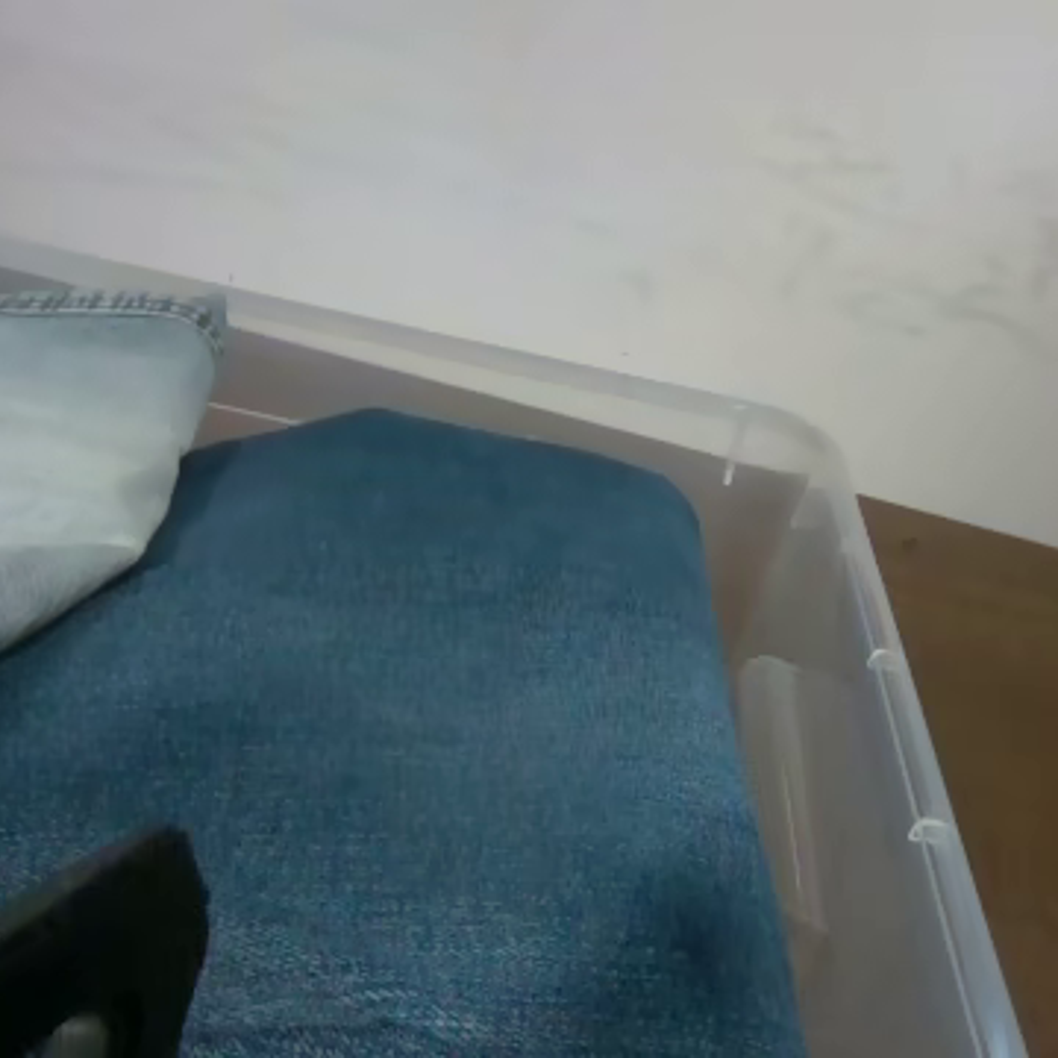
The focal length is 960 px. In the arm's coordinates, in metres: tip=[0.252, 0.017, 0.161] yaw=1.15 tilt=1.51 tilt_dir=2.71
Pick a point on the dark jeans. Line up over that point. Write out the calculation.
Dark jeans: at (374, 706)
Going straight down, the gripper lands: below the picture
Offset right in the picture ≈ -0.045 m
Offset up in the picture ≈ 0.081 m
Picture right, in the arm's axes = (cos(yaw), sin(yaw)) = (cos(1.15), sin(1.15)) = (0.408, 0.913)
Picture up, in the arm's axes = (-sin(yaw), cos(yaw)) = (-0.913, 0.408)
Move = offset right × picture right + offset up × picture up = -0.045 × (0.408, 0.913) + 0.081 × (-0.913, 0.408) = (-0.092, -0.008) m
Goal = tip + move = (0.252, 0.017) + (-0.092, -0.008) = (0.160, 0.009) m
Length of the move = √((-0.092)² + (-0.008)²) = 0.092 m
Lined up before the move (within 0.02 m)? 0.092 ≥ 0.02, so no
